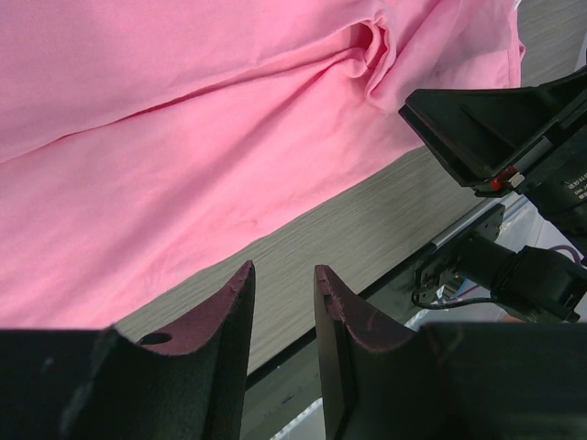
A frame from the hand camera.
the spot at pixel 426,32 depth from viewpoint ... 28.3 cm
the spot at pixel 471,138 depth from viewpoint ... 24.9 cm
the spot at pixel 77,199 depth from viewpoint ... 18.9 cm
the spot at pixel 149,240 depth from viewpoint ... 22.2 cm
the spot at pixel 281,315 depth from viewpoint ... 34.0 cm
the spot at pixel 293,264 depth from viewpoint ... 32.0 cm
